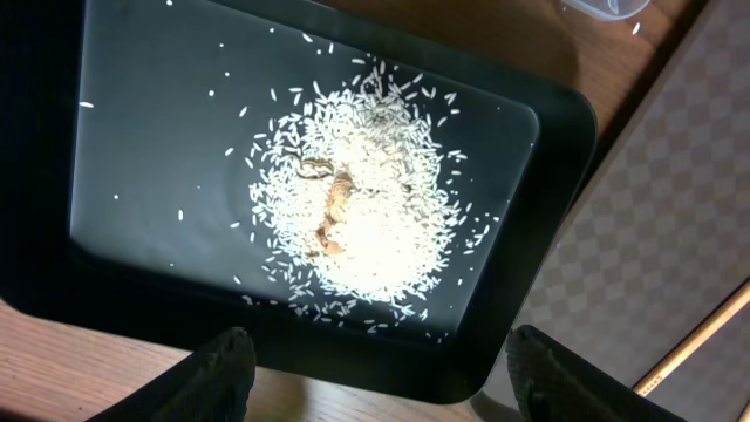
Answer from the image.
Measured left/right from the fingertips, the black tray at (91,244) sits 17.1 centimetres left.
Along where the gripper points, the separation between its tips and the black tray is 12.3 centimetres.
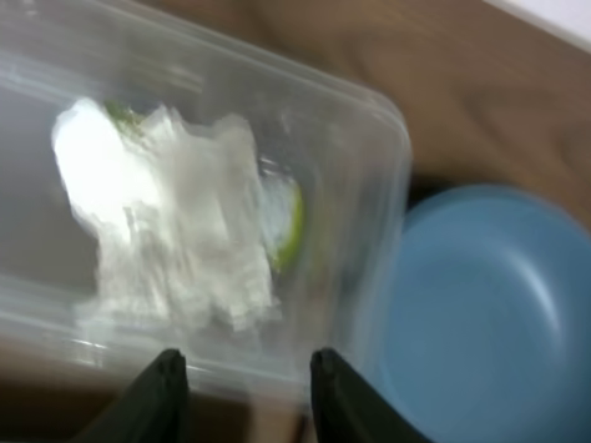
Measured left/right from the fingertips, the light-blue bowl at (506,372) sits 18.7 centimetres right.
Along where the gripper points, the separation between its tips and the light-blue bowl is 14.0 centimetres.
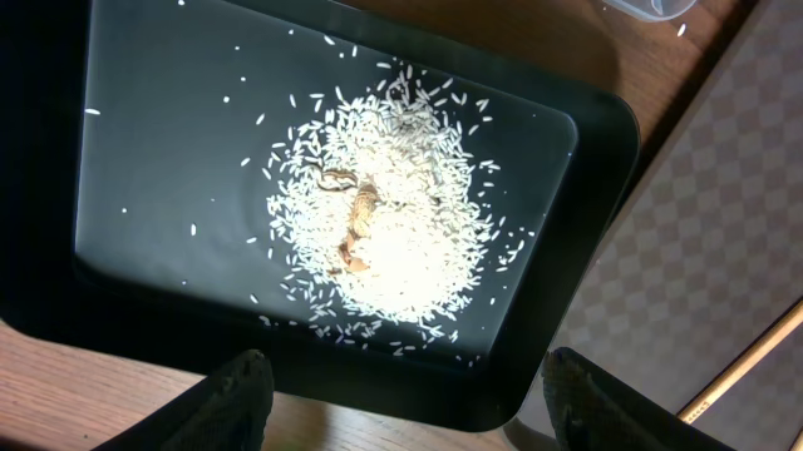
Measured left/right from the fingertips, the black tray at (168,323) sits 13.3 centimetres left.
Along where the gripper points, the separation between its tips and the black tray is 11.1 centimetres.
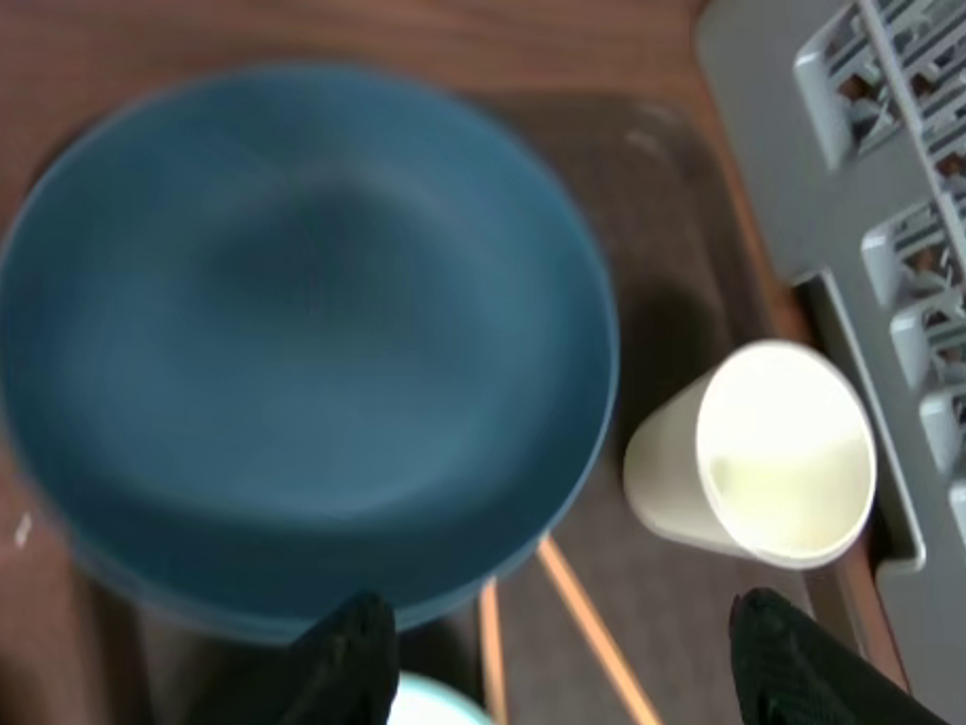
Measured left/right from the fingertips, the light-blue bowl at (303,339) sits 10.1 centimetres left.
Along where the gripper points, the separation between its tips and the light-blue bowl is 18.1 centimetres.
